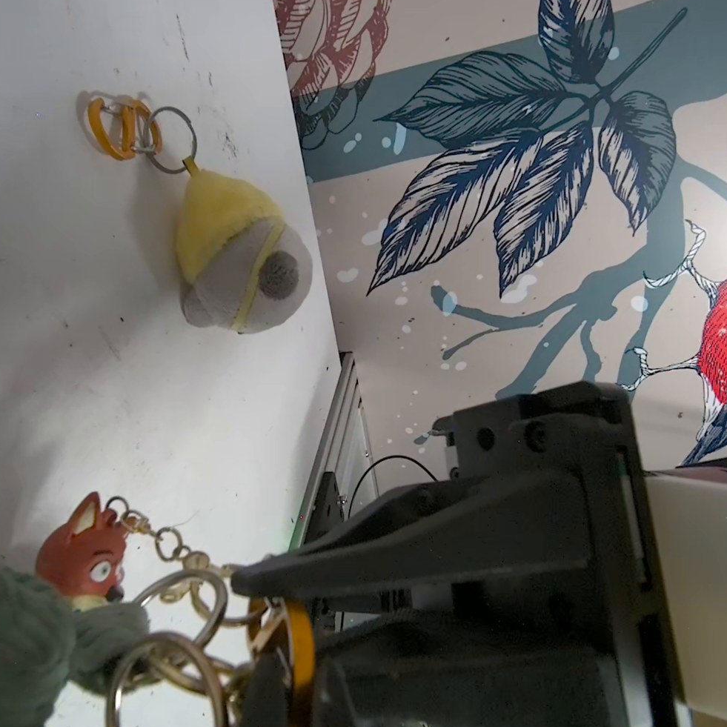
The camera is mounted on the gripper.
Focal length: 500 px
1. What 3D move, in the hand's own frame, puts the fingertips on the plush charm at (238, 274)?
It's 0.031 metres to the left, 0.029 metres up and 0.184 metres forward.
